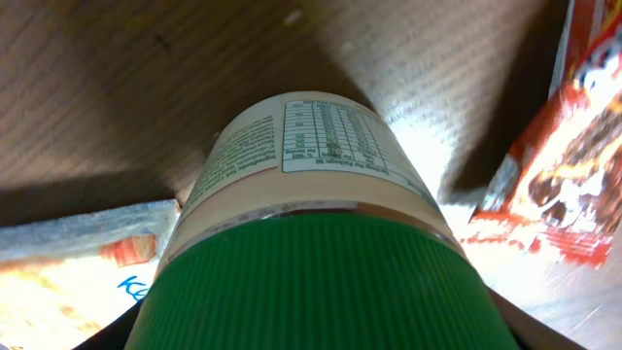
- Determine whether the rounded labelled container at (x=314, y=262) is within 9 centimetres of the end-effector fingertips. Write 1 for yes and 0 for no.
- 1
